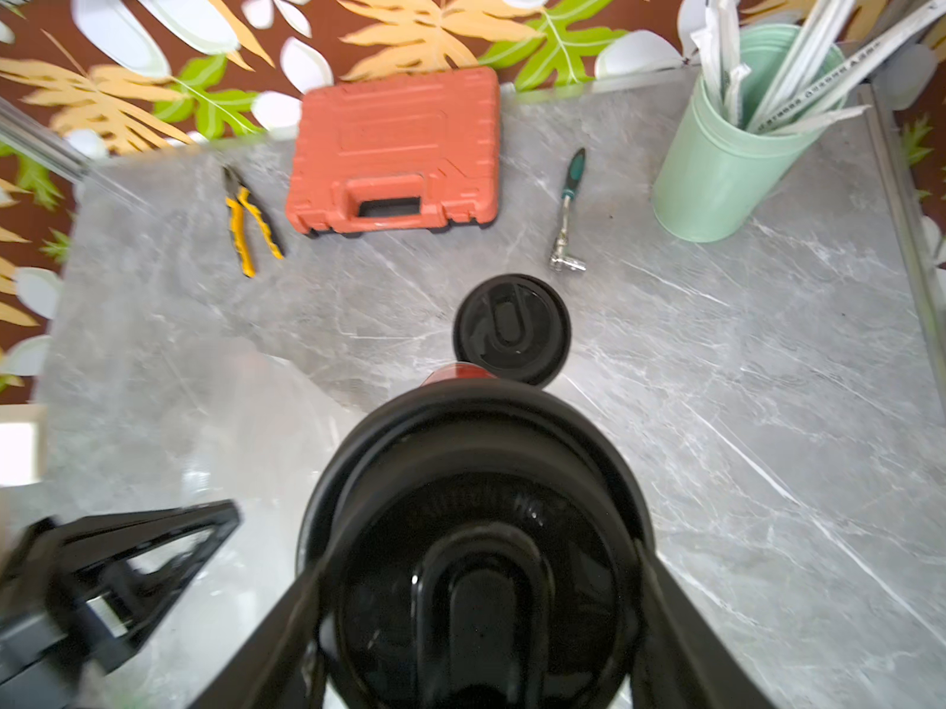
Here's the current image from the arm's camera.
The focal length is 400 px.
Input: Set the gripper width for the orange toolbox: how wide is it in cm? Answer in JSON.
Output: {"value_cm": 26.6}
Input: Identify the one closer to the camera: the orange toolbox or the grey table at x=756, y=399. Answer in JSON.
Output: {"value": "grey table"}
